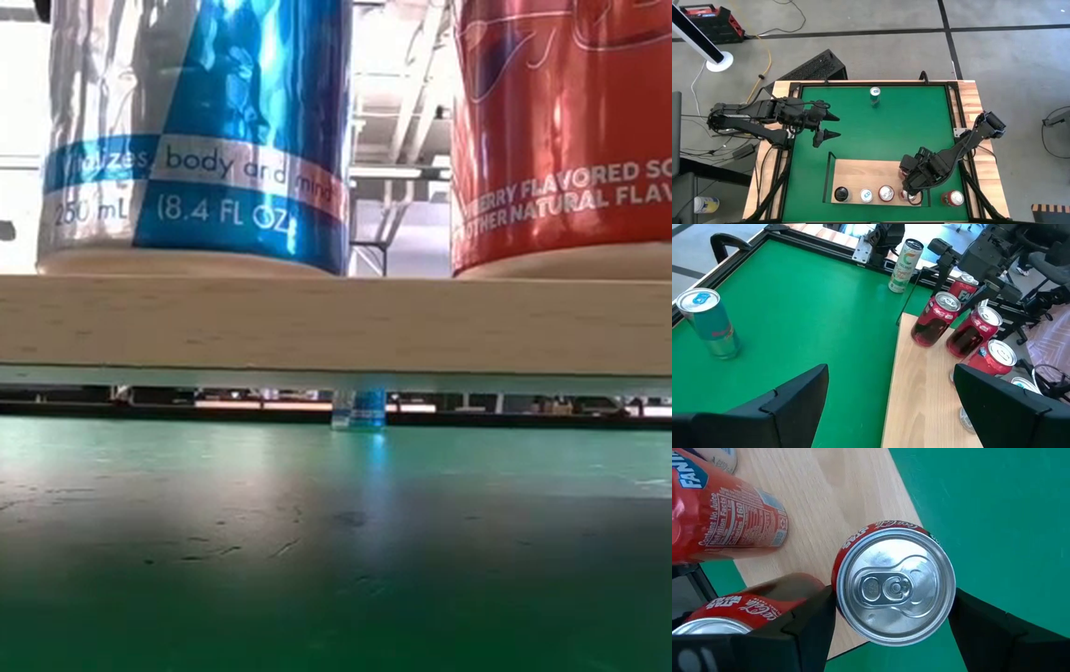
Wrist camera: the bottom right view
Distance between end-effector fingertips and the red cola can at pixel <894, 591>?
From the end effector fingertips to the red cola can at pixel <894, 591> it is 1.6 centimetres.

